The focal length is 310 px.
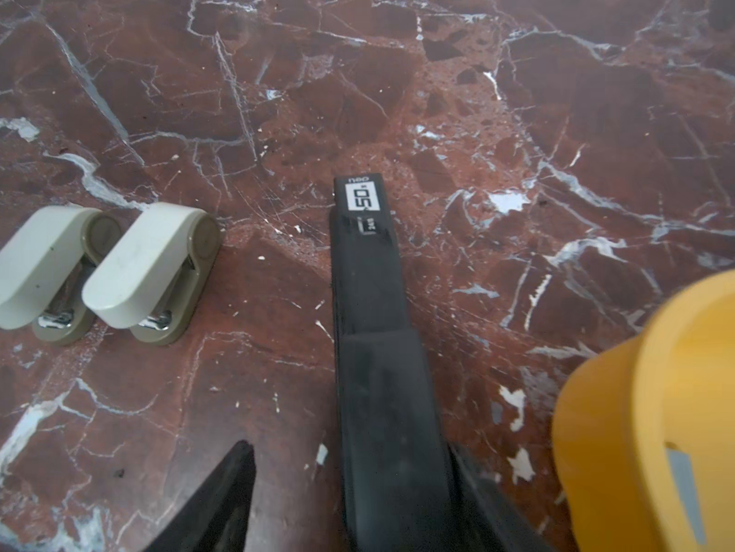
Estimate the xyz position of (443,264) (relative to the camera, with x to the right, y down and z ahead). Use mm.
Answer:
(39, -5, 168)

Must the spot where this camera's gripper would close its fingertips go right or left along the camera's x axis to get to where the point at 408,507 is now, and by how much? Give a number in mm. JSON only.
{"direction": "right", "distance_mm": 18}

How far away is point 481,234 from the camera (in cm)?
17.5

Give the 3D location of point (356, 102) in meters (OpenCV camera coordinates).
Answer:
(-0.008, -0.112, 0.215)

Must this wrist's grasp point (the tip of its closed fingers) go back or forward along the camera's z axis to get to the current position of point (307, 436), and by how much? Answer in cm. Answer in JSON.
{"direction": "forward", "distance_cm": 4.1}

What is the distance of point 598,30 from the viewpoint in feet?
0.796

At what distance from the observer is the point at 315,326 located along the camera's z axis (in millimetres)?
154

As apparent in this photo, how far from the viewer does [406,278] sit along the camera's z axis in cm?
16.4

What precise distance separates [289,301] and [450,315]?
0.082 meters

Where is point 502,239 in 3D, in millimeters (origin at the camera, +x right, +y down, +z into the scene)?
(72, -18, 174)

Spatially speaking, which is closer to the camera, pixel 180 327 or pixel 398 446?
pixel 398 446

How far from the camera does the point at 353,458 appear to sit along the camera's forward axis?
0.256ft

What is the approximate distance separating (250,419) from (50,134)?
24.4 cm

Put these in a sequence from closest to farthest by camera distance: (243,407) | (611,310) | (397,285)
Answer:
(397,285) < (243,407) < (611,310)

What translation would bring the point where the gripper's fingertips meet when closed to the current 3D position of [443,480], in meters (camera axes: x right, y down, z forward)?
(0.027, -0.004, -0.017)

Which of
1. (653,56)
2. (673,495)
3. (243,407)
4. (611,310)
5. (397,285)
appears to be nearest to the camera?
(673,495)

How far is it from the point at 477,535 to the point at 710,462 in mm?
124

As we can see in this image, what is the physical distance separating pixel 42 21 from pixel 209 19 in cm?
16.0

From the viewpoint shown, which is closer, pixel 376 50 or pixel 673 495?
pixel 673 495

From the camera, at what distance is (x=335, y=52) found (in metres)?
0.237

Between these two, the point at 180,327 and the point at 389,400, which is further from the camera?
the point at 180,327

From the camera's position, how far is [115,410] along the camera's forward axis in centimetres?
13.7

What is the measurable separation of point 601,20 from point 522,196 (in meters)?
0.172

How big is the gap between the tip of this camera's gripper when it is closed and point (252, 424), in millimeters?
62

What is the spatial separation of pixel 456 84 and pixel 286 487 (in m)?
0.247

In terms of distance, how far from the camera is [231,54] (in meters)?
0.238

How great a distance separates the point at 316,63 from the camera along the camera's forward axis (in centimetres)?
23.3
